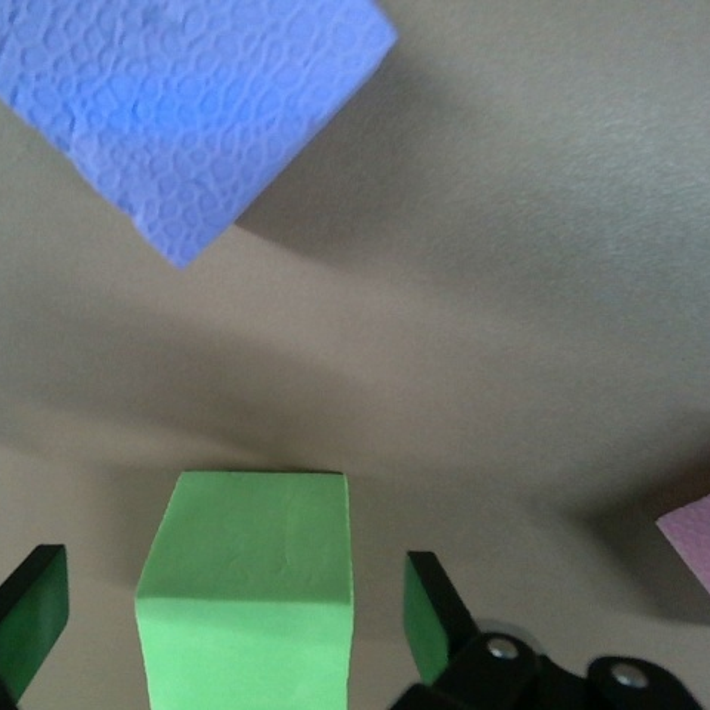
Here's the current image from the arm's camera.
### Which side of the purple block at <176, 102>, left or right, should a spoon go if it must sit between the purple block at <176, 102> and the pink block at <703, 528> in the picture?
right

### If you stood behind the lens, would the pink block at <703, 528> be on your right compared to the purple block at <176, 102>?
yes

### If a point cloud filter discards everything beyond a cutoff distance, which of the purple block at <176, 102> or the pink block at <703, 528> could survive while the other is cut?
the purple block

